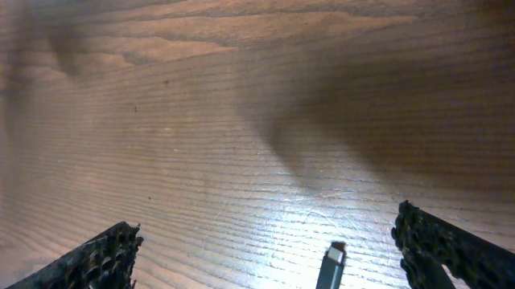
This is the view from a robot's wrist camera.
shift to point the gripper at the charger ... 41mm to the right / 50mm down
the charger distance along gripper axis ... 31mm
